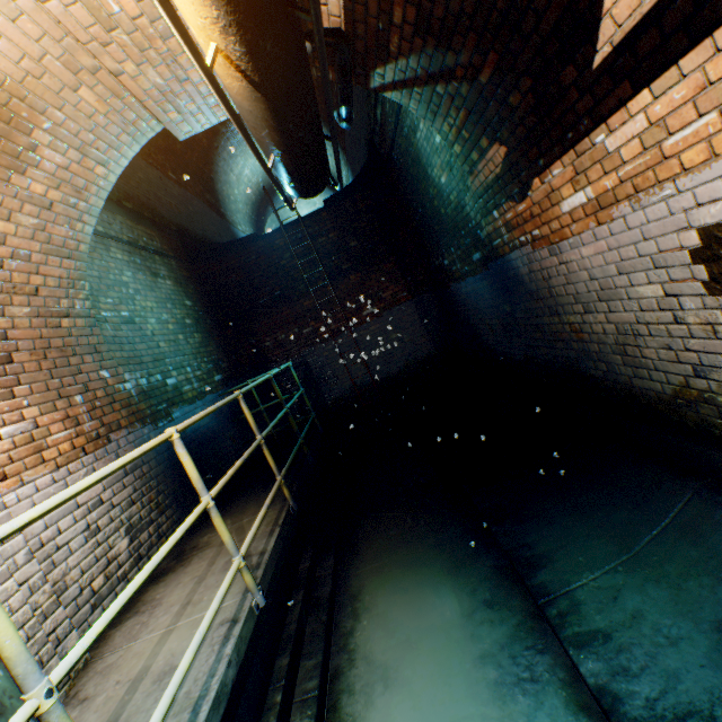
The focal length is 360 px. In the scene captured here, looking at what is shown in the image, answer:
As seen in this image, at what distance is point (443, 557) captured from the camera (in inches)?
135

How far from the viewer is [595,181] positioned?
91.4 inches

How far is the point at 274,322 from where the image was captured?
8.25m

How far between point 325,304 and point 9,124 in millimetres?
5957

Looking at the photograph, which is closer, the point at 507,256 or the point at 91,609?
the point at 91,609

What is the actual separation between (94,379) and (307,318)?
4932 millimetres

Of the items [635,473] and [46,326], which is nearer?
[635,473]

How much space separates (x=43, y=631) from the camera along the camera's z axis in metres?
2.29

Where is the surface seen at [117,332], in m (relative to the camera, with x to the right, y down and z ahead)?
(-3.01, -0.36, 4.46)

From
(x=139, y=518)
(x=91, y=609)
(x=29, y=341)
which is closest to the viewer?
(x=91, y=609)

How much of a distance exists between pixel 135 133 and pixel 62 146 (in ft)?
2.19

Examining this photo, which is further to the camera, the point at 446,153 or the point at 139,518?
the point at 446,153

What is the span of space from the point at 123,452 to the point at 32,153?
106 inches

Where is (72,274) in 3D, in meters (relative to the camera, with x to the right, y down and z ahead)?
(-2.79, -0.84, 3.50)

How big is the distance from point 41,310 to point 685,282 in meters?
4.79

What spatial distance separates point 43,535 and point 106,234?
13.6 feet

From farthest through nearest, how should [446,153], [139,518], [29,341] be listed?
[446,153] > [139,518] > [29,341]

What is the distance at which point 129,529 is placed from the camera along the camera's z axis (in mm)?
3412

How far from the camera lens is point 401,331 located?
27.1 feet

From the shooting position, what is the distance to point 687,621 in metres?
1.93

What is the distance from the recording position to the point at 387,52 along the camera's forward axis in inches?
114

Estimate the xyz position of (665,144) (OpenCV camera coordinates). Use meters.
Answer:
(1.52, -1.08, 1.80)

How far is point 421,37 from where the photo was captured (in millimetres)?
2625
